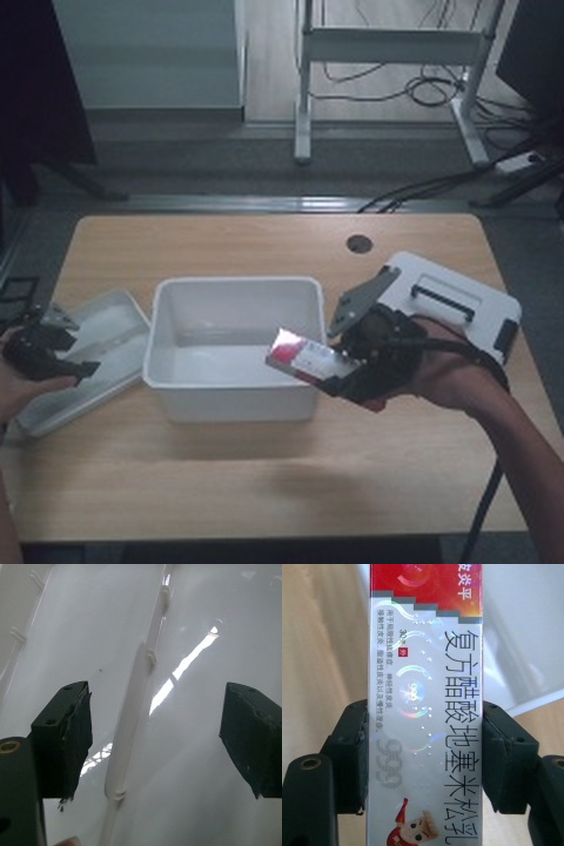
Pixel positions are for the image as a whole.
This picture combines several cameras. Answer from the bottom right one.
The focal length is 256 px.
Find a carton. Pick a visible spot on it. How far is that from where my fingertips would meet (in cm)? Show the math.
Where the fingertips would meet: at (419, 719), depth ≈ 11.2 cm
Carton: at (427, 682), depth ≈ 8.8 cm
Ahead = object depth - fingertip depth = 8.8 - 11.2 = -2.4 cm
Right of the fingertips ≈ 0.1 cm
Down from the fingertips ≈ -1.4 cm
Total distance = √(ahead² + right² + down²) = √((-2.4)² + 0.1² + (-1.4)²) = 2.8 cm
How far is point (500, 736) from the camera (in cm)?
7.5
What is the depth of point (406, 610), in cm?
8.9
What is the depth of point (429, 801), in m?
0.085
